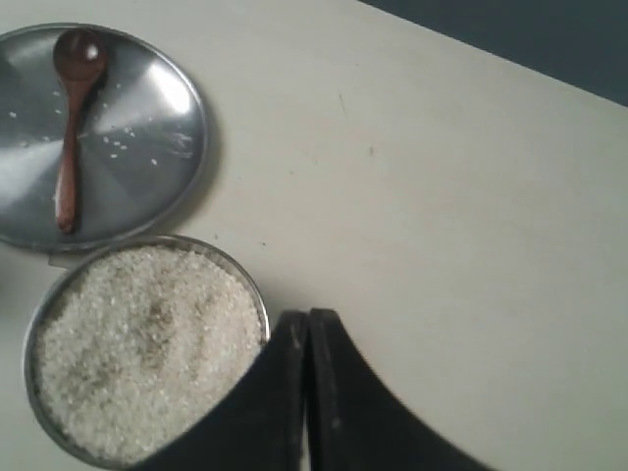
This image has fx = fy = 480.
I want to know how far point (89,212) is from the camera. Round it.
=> Maybe 37 cm.
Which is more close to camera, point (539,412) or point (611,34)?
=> Closer: point (539,412)
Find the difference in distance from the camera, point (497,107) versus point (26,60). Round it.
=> 13 cm more distance.
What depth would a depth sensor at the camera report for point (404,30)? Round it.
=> I'd estimate 53 cm.
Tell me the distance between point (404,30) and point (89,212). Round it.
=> Looks like 37 cm.
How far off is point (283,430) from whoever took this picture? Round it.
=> Approximately 7 cm.
